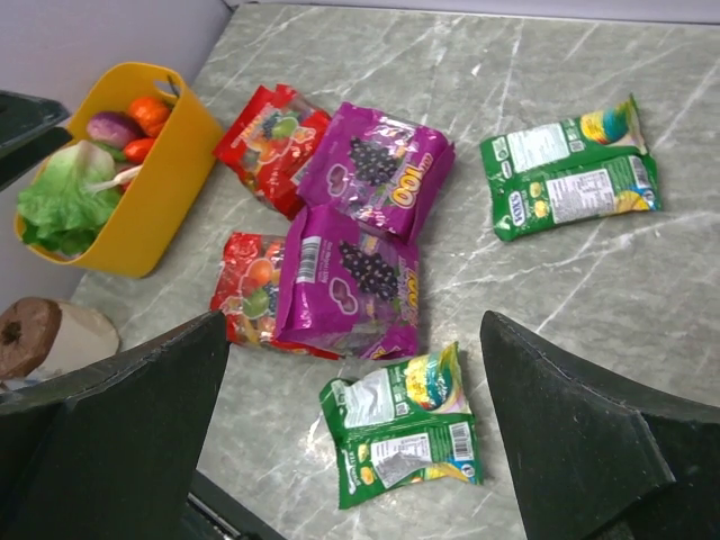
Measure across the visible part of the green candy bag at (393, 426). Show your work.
Real size ~ 14.9 cm
Edge pixels: (333, 438), (470, 412)
Apparent size = sqrt((470 - 333)**2 + (438 - 412)**2) = 139 px
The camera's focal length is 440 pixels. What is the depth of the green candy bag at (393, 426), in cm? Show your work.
Distance = focal length * real size / apparent size = 440 * 14.9 / 139 = 47.2 cm
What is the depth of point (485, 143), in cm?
53.6
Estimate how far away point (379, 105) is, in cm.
62.4
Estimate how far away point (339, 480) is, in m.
0.466
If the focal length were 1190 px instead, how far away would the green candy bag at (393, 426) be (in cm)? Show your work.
Distance = focal length * real size / apparent size = 1190 * 14.9 / 139 = 127.6 cm
